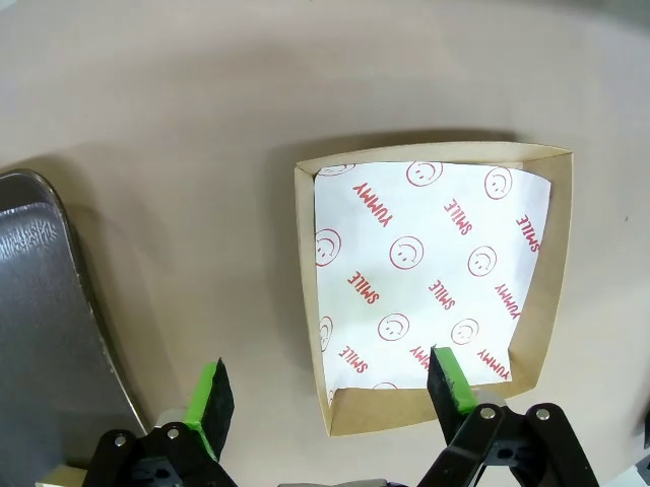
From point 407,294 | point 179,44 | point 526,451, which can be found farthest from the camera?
point 407,294

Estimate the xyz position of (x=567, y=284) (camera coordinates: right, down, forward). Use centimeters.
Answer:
(15.6, 2.3, 19.9)

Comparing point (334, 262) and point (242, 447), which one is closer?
point (334, 262)

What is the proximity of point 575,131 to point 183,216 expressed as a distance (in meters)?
0.22

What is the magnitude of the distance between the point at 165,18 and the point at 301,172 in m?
0.10

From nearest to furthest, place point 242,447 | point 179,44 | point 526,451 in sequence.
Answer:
1. point 526,451
2. point 179,44
3. point 242,447

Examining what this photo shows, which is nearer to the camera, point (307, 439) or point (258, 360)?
point (258, 360)

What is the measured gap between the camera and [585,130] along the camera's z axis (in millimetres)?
168

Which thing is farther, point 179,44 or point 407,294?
point 407,294

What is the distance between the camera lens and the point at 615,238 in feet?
0.63

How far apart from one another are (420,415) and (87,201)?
213mm

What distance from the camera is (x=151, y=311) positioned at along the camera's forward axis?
0.18 meters

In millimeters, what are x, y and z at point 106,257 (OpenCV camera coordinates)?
(-113, 5, 168)

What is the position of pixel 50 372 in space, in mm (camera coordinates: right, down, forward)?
(-181, 82, 185)

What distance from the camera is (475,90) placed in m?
0.16

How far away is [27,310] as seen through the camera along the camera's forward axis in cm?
17.0

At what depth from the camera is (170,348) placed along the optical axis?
0.19m

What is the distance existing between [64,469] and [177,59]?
0.32 m

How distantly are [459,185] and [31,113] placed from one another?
0.733 feet

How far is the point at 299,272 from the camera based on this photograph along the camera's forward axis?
0.588ft

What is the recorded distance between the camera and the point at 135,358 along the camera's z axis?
18.8cm

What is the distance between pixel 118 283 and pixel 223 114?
0.10 m

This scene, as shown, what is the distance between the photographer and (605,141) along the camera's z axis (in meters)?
0.17
